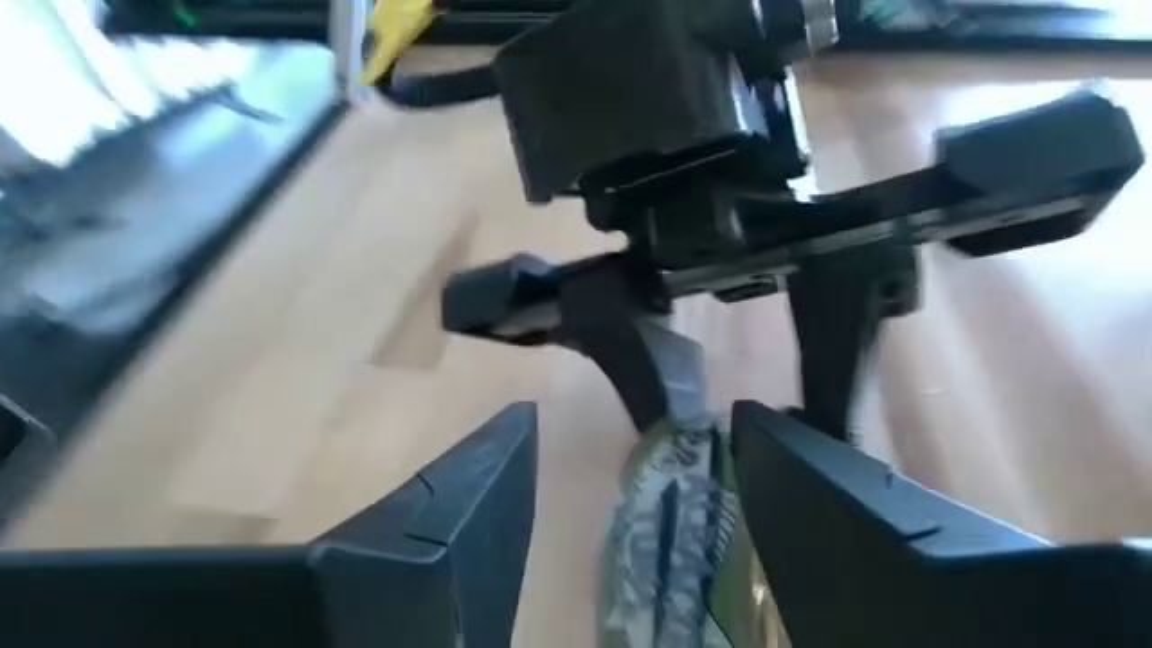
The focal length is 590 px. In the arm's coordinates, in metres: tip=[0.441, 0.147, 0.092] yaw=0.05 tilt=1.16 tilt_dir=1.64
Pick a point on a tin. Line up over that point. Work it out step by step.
Tin: at (670, 513)
Where the gripper would land: (643, 484)
Error right in the picture ≈ 0.005 m
Error up in the picture ≈ -0.007 m
Picture right, in the arm's axes = (cos(yaw), sin(yaw)) = (cos(0.05), sin(0.05)) = (0.999, 0.050)
Picture up, in the arm's axes = (-sin(yaw), cos(yaw)) = (-0.050, 0.999)
Move = error right · picture right + error up · picture up = 0.005 · (0.999, 0.050) + (-0.007) · (-0.050, 0.999) = (0.005, -0.007) m
New position = tip + move = (0.441, 0.147) + (0.005, -0.007) = (0.446, 0.140) m
Distance to move = √(0.005² + (-0.007)²) = 0.009 m
Lined up before the move (within 0.02 m)? 0.009 < 0.02, so yes
